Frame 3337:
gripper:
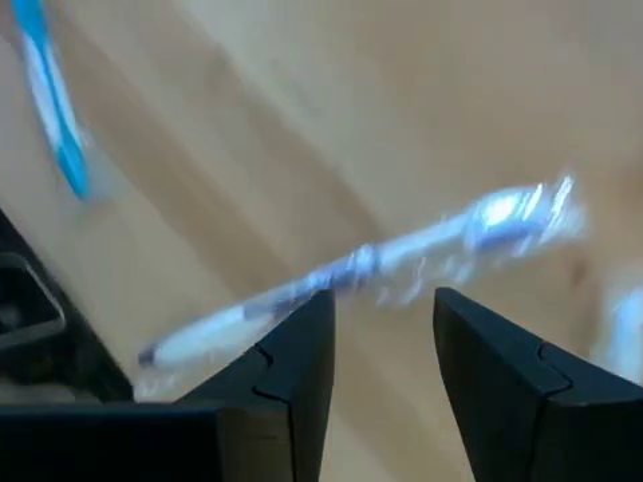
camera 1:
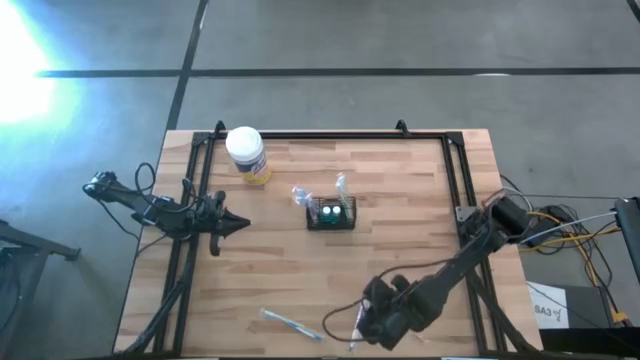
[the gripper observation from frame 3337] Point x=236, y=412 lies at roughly 37 mm from the camera.
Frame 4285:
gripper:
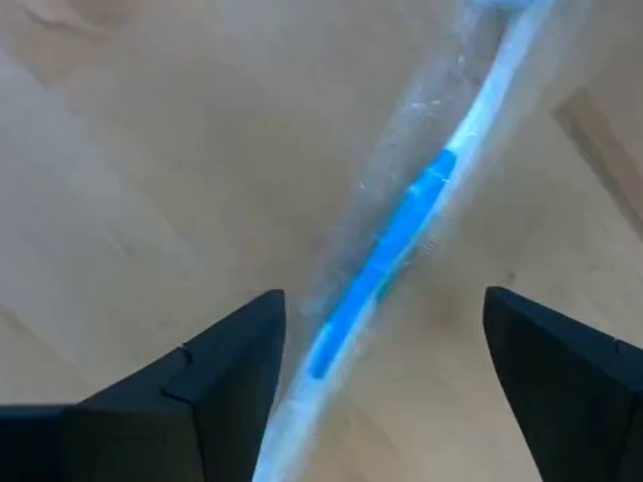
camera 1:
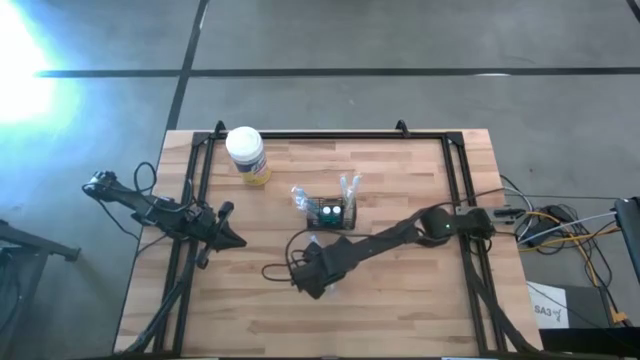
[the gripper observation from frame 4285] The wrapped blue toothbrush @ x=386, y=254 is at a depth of 110 mm.
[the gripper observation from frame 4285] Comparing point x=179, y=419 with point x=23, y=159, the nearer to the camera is point x=179, y=419.
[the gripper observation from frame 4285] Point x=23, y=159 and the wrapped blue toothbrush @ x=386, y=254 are 87 mm apart.
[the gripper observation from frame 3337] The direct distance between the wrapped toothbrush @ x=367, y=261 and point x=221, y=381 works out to 126 mm.
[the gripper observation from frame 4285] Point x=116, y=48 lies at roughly 99 mm from the camera.
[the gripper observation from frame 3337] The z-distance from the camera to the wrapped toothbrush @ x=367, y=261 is 185 mm.
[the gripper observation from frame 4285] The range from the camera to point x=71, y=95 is 100 mm.
